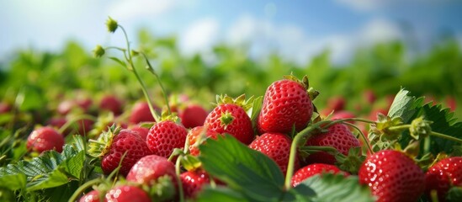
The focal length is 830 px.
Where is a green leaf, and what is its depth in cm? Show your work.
Location: (405, 105)
Edges: (388, 115), (422, 98)
Size in pixels = √((422 − 388)² + (115 − 98)²) = 38 px
True size ≈ 2.5 cm
Distance from the camera = focal length × true size ÷ size in pixels = 830 × 2.5 ÷ 38 = 54.6 cm
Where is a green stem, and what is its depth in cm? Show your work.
Location: (138, 77)
Edges: (119, 25), (157, 122)
Size in pixels = √((157 − 119)² + (122 − 25)²) = 104 px
True size ≈ 7.5 cm
Distance from the camera = focal length × true size ÷ size in pixels = 830 × 7.5 ÷ 104 = 59.9 cm
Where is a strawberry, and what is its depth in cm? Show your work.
Location: (118, 150)
Edges: (88, 151), (148, 148)
Size in pixels = √((148 − 88)² + (151 − 148)²) = 60 px
True size ≈ 3.7 cm
Distance from the camera = focal length × true size ÷ size in pixels = 830 × 3.7 ÷ 60 = 51.2 cm
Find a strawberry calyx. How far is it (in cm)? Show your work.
Location: (236, 101)
Edges: (216, 98), (252, 103)
Size in pixels = √((252 − 216)² + (103 − 98)²) = 36 px
True size ≈ 2.4 cm
Distance from the camera = focal length × true size ÷ size in pixels = 830 × 2.4 ÷ 36 = 55.3 cm
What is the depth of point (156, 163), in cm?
46.3
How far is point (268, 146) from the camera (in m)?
0.490
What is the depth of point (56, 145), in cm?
65.3
